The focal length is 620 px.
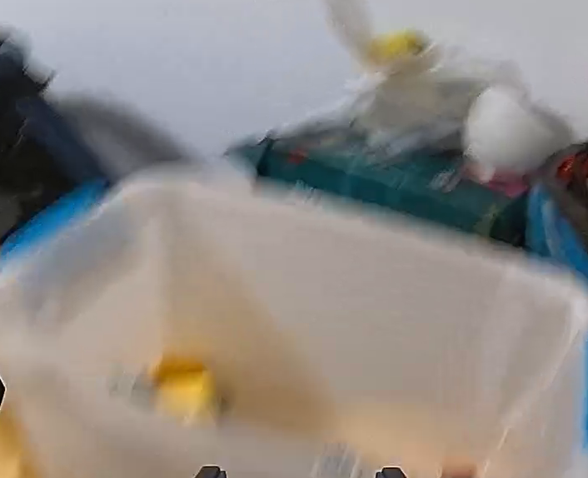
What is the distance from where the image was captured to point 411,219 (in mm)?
605

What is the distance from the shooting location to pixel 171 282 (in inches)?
15.52

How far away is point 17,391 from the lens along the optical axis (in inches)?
9.88

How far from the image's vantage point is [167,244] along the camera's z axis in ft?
1.265

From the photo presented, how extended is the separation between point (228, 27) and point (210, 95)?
0.409ft

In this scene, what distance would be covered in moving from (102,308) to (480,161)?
0.445 meters

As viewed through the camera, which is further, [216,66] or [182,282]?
[216,66]

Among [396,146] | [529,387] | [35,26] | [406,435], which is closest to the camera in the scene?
[529,387]

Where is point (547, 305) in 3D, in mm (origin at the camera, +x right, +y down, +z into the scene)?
(133, 32, 306)

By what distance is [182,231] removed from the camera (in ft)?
1.266

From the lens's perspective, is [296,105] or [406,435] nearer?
[406,435]

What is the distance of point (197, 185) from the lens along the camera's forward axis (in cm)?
37.8

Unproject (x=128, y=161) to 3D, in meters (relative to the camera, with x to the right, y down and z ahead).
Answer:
(-0.327, -0.161, 1.206)

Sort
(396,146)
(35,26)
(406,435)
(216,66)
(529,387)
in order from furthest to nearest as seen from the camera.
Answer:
(35,26)
(216,66)
(396,146)
(406,435)
(529,387)

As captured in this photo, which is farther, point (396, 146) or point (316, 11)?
point (316, 11)

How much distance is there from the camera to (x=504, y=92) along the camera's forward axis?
616 millimetres

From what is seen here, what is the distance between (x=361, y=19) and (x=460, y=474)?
1.375ft

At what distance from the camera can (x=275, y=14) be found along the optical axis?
2.897 feet

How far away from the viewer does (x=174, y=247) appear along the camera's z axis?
0.387m

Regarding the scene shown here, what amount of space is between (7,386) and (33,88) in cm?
68.4

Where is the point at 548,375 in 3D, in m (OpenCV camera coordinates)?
(0.134, 0.069, 0.301)

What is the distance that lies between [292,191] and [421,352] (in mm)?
366

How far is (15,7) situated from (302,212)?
120.6cm
